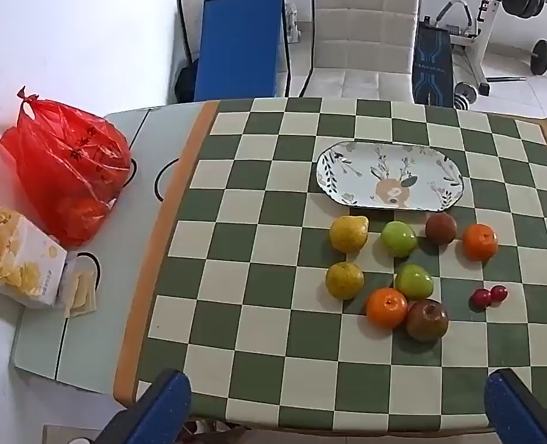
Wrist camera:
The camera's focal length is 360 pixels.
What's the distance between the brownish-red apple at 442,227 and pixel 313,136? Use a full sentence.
Measured in 3D, the distance from the brownish-red apple at 442,227 to pixel 313,136 is 33 cm.
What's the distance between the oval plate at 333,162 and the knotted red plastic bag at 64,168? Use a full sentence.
Measured in 3D, the distance from the oval plate at 333,162 to the knotted red plastic bag at 64,168 is 50 cm.
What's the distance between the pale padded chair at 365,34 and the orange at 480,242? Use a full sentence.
Measured in 3D, the distance from the pale padded chair at 365,34 to the orange at 480,242 is 102 cm.
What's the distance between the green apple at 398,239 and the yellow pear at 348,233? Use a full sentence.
Measured in 3D, the distance from the green apple at 398,239 to the yellow pear at 348,233 is 8 cm.
